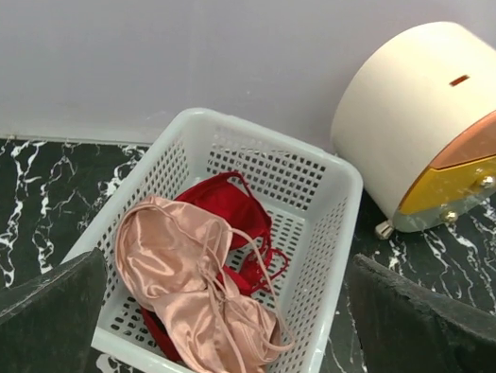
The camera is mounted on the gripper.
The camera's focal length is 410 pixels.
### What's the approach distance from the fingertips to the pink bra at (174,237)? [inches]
About 7.8 inches.

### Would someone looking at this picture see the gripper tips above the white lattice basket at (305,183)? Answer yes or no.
No.

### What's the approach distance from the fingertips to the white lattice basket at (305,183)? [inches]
About 12.7 inches.

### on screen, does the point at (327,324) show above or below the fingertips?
Below.

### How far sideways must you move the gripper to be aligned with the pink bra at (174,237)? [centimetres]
6.3 centimetres left.

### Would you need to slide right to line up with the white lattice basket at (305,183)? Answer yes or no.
Yes.

